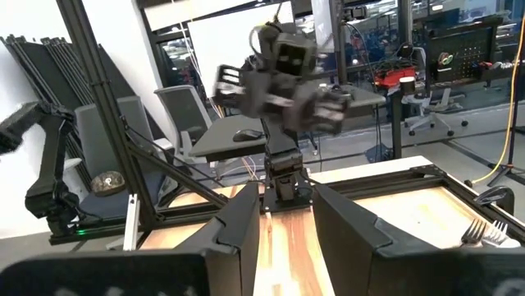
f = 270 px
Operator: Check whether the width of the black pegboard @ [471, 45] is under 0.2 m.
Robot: no
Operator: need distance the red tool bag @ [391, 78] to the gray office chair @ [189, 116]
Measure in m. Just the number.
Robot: 1.817
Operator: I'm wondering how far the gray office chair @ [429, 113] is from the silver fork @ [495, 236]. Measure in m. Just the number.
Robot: 3.337
